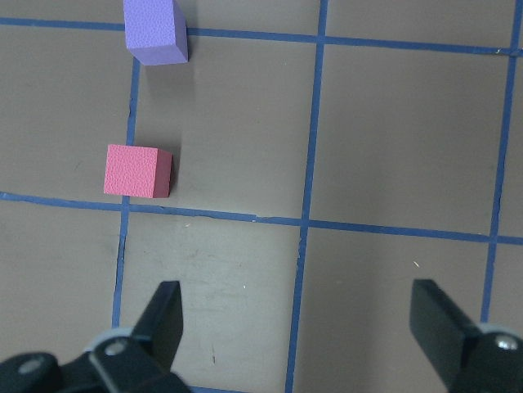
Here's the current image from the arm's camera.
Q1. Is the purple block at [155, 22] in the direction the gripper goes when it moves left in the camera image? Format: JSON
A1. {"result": "yes"}

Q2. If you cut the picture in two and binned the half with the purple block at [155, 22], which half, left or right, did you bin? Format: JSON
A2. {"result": "left"}

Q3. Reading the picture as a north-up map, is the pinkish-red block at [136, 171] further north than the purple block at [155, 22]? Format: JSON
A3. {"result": "no"}

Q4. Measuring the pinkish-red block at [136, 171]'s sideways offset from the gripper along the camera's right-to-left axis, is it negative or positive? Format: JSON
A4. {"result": "positive"}

